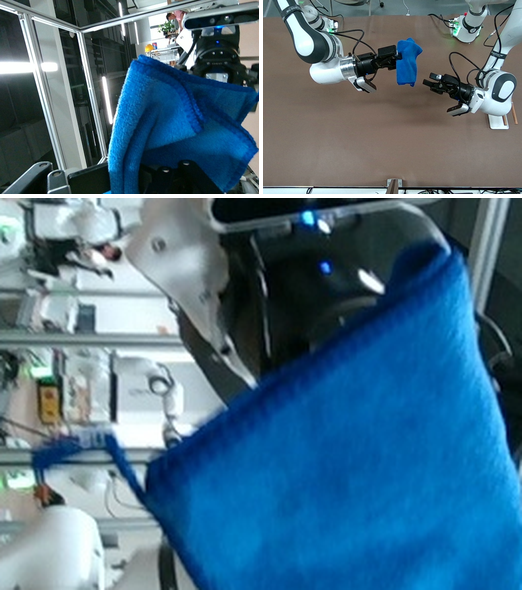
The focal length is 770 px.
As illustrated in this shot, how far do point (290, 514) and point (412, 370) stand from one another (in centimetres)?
5.7

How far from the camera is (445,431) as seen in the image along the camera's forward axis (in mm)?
238

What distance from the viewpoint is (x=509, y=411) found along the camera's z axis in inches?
15.37

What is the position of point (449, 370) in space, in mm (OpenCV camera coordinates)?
(59, -7, 235)

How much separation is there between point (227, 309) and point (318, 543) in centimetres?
14.0

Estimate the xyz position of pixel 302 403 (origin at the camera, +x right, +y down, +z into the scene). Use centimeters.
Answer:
(1.2, 0.3, 21.8)

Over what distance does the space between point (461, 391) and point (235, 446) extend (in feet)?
0.249

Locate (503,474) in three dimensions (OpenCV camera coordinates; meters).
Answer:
(0.081, 0.027, 0.251)

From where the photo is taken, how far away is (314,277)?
0.313 meters

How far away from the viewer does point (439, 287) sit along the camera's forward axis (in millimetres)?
226

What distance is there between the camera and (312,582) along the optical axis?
0.227 meters

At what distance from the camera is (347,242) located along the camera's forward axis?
1.074 feet

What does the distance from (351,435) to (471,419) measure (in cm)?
4.3

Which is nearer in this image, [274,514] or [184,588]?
[274,514]

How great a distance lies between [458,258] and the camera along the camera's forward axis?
228 mm

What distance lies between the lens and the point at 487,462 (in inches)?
9.72

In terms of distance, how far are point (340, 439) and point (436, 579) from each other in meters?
0.063

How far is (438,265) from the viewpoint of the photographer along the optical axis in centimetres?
22.6

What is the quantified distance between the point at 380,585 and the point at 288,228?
0.155 meters
